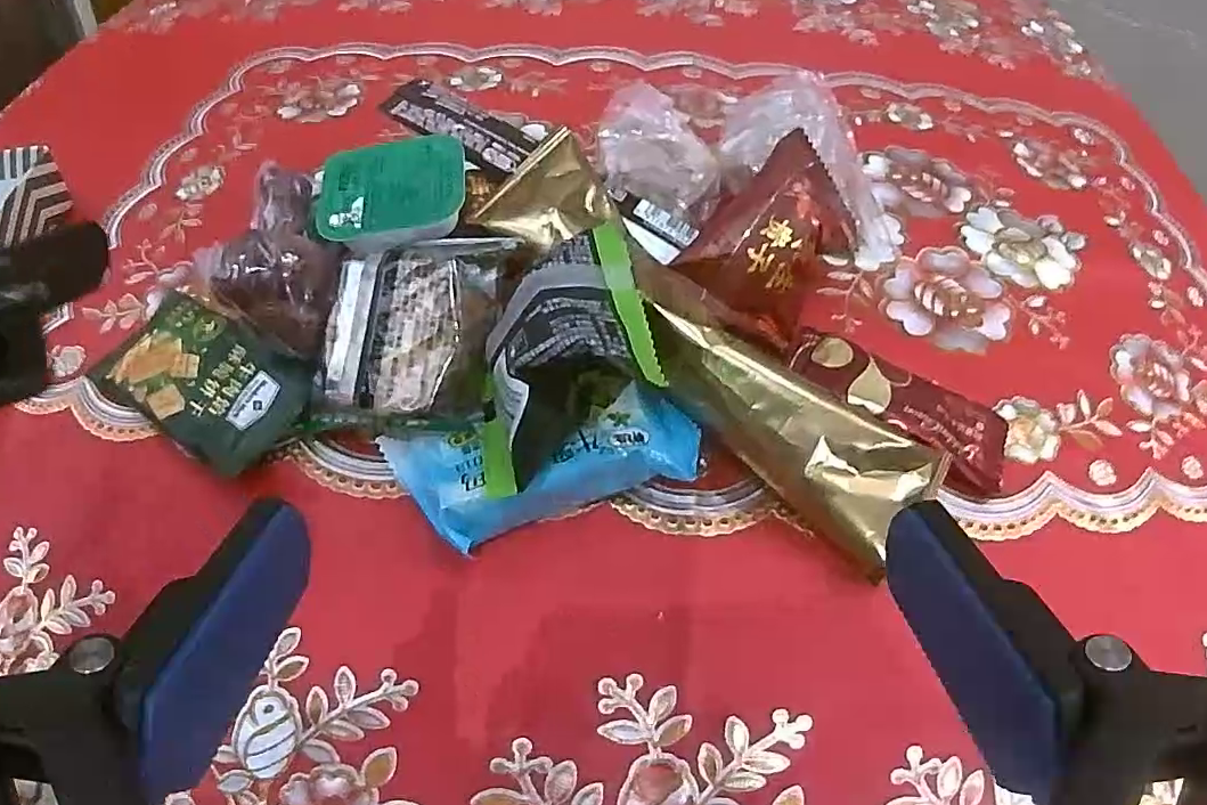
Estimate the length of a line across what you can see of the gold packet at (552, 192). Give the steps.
Actual span ≈ 3.9 cm
Edge pixels: (489, 229), (592, 170)
Span in pixels = √((592 − 489)² + (229 − 170)²) = 119 px
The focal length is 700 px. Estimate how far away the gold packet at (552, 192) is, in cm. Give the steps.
Distance from the camera = focal length × actual span / span in pixels = 700 × 3.9 / 119 = 22.9 cm
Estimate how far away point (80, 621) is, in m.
0.16
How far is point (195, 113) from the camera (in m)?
0.35
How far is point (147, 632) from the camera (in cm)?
6.8
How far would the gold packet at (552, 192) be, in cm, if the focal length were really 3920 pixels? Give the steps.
Distance from the camera = focal length × actual span / span in pixels = 3920 × 3.9 / 119 = 128.5 cm
